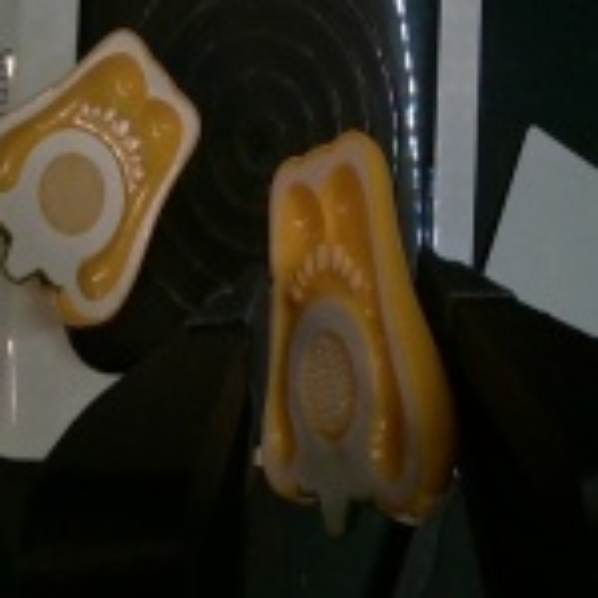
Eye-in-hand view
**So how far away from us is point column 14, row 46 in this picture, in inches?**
7.4 inches

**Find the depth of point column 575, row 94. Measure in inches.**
9.0 inches

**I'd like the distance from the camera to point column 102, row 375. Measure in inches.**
7.7 inches

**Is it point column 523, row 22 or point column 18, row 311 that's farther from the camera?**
Point column 523, row 22

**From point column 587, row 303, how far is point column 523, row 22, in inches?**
3.2 inches

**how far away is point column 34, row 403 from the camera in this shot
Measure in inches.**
7.6 inches

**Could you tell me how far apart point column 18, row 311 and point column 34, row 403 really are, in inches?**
0.8 inches

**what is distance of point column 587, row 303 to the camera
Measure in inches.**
9.1 inches

